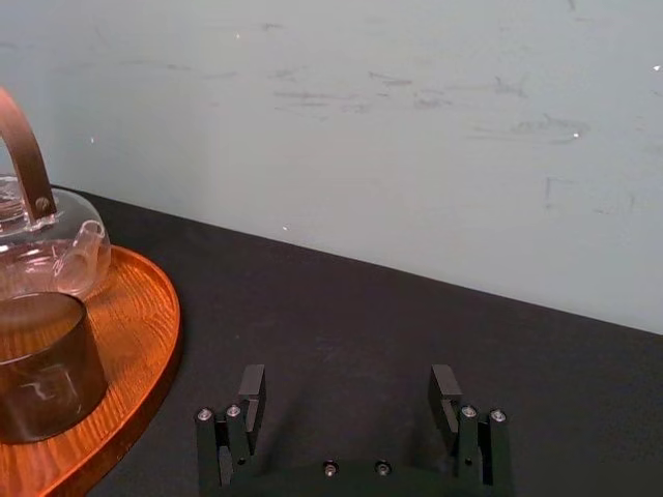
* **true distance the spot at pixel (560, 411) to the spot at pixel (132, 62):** 20.8 inches.
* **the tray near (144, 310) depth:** 13.3 inches.
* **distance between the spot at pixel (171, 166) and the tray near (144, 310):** 8.7 inches.
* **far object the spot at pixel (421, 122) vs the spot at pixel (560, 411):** The spot at pixel (421, 122).
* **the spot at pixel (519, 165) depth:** 13.4 inches.
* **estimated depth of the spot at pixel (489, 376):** 11.5 inches.
